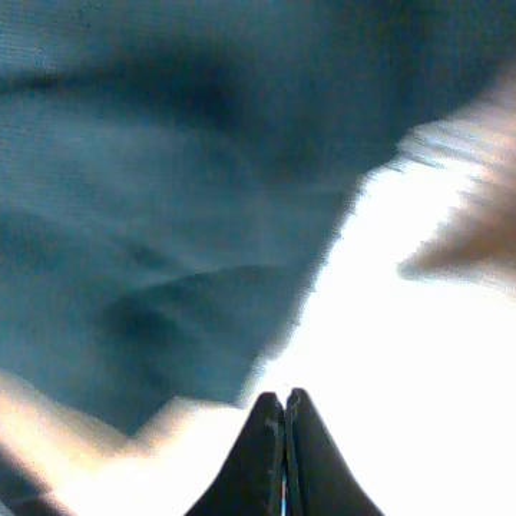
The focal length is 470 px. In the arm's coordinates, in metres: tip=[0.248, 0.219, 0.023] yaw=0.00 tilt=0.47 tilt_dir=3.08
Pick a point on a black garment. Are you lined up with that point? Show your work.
Black garment: at (109, 151)
Where the gripper would land: (344, 339)
Offset right in the picture ≈ -0.071 m
Offset up in the picture ≈ 0.045 m
Picture right, in the arm's axes = (cos(yaw), sin(yaw)) = (cos(0.00), sin(0.00)) = (1.000, 0.000)
Picture up, in the arm's axes = (-sin(yaw), cos(yaw)) = (0.000, 1.000)
Move = offset right × picture right + offset up × picture up = -0.071 × (1.000, 0.000) + 0.045 × (0.000, 1.000) = (-0.071, 0.045) m
Goal = tip + move = (0.248, 0.219) + (-0.071, 0.045) = (0.177, 0.264) m
Distance to move = √((-0.071)² + 0.045²) = 0.084 m
Lined up (within 0.02 m)? 0.084 ≥ 0.02, so no
